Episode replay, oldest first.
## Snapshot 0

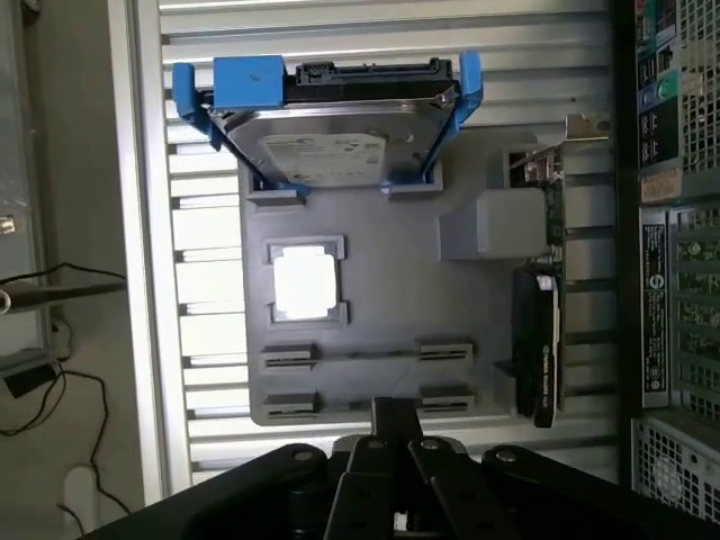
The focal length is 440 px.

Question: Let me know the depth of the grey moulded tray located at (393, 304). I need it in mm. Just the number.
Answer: 320

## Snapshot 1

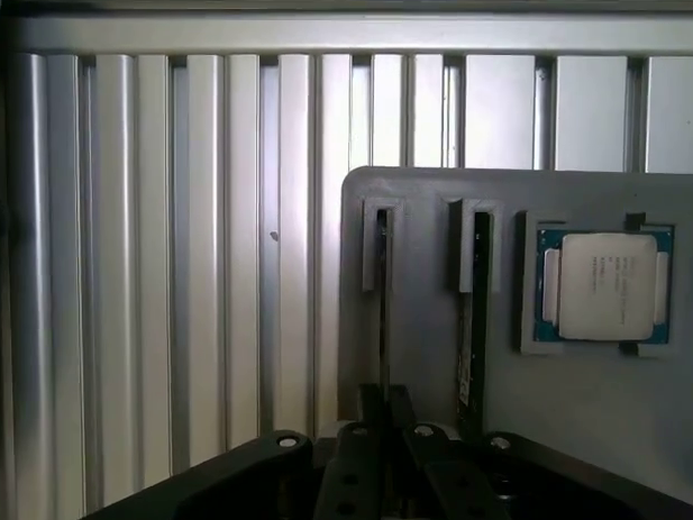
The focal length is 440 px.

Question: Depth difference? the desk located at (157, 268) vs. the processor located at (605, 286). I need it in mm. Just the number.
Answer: 26

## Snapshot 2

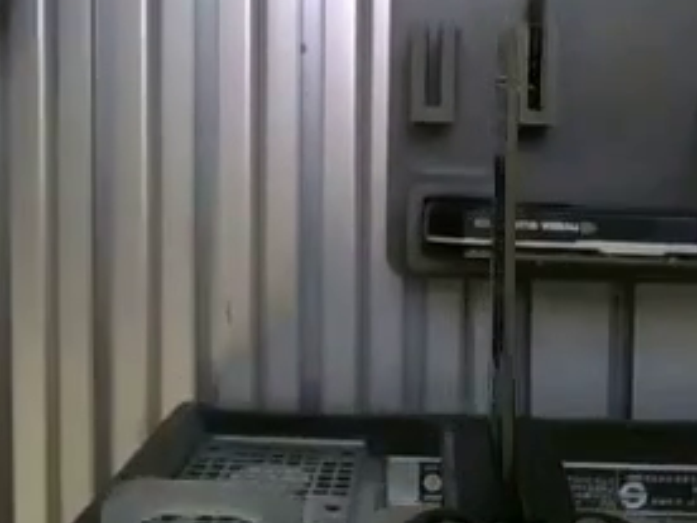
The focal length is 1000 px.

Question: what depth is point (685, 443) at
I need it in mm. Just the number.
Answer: 367

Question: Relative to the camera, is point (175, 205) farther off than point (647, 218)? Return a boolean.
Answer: true

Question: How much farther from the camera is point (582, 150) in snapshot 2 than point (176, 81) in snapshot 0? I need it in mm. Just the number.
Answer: 203

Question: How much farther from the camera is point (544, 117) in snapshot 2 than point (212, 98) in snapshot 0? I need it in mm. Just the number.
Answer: 171

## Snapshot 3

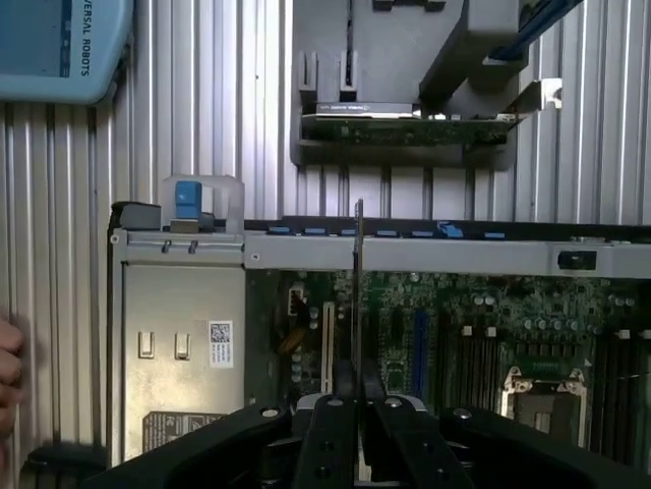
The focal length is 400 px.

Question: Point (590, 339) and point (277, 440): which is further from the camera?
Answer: point (590, 339)

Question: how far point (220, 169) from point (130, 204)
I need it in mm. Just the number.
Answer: 165

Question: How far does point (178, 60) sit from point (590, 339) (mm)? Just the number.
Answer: 459

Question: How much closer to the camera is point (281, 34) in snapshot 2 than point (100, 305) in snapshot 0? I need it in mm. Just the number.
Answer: 835

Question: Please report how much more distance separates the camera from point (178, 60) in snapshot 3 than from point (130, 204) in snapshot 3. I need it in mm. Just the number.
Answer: 153

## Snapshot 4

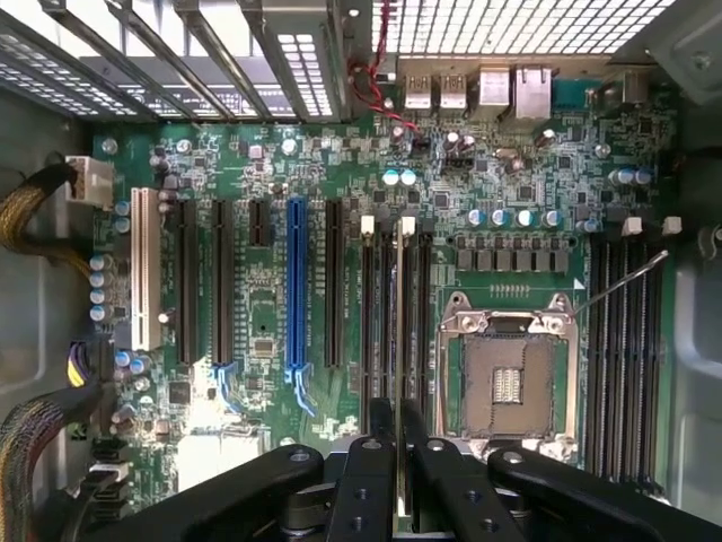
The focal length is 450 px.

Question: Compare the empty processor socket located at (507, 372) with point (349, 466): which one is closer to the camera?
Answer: point (349, 466)

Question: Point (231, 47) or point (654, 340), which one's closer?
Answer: point (231, 47)

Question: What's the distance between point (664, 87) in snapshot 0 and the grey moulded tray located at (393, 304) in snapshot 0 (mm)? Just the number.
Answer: 225

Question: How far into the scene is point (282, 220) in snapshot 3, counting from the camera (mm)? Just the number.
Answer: 365

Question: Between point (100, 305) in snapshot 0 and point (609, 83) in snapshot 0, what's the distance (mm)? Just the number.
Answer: 1279

